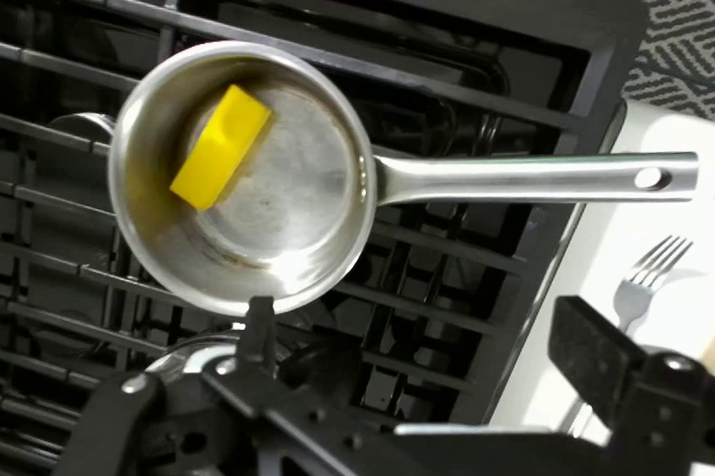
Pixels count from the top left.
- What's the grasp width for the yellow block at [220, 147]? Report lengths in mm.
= 32
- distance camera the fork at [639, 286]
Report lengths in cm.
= 41.0
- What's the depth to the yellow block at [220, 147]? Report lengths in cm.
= 33.6
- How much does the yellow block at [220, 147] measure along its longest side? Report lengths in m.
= 0.083
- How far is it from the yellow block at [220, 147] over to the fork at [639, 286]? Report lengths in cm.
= 34.3
